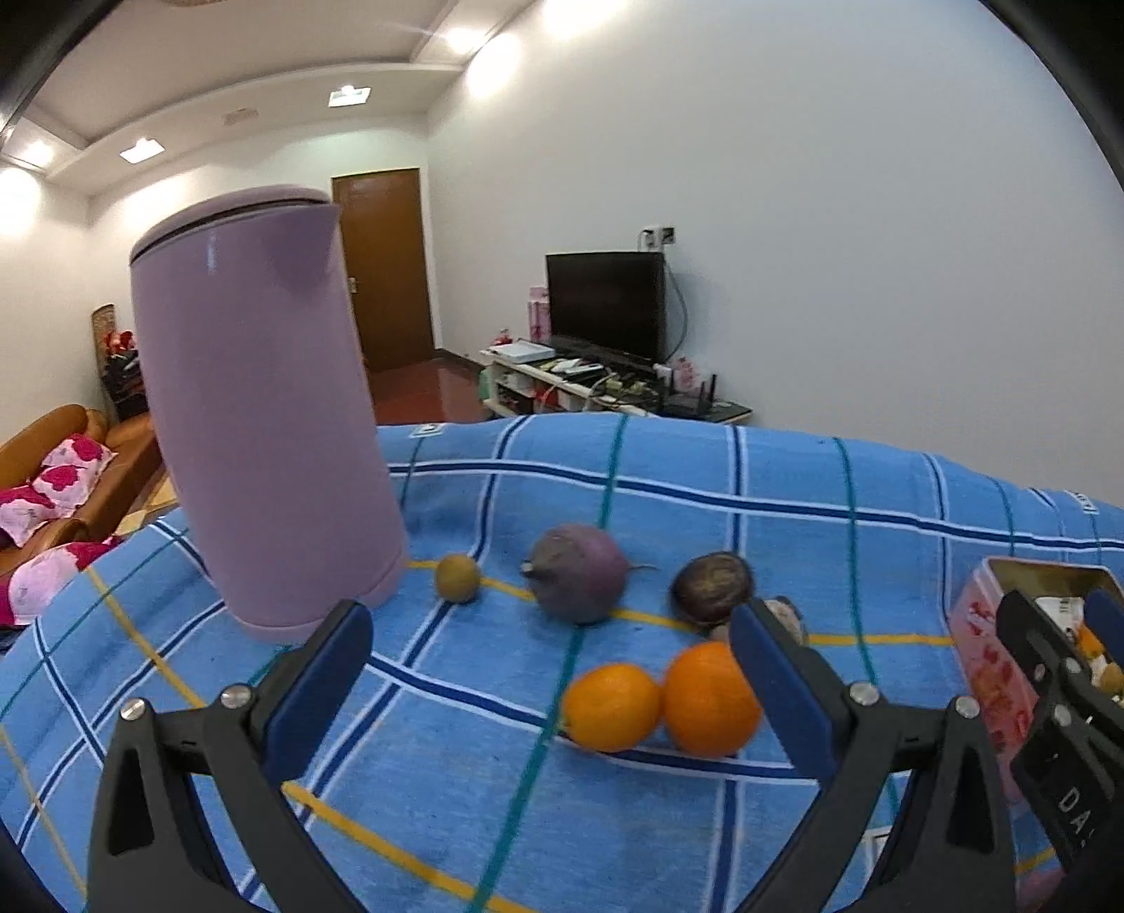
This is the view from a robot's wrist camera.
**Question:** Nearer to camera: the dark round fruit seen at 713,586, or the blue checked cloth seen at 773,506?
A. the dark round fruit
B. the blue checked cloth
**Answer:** A

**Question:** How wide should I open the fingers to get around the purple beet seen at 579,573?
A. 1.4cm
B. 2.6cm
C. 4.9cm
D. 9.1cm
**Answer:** C

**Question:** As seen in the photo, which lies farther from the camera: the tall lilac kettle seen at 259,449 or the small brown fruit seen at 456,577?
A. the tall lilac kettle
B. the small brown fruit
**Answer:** B

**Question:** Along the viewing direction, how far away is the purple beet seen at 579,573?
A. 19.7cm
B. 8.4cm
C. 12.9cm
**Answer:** A

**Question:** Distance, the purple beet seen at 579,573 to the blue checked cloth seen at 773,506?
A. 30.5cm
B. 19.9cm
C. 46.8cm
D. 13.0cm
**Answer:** D

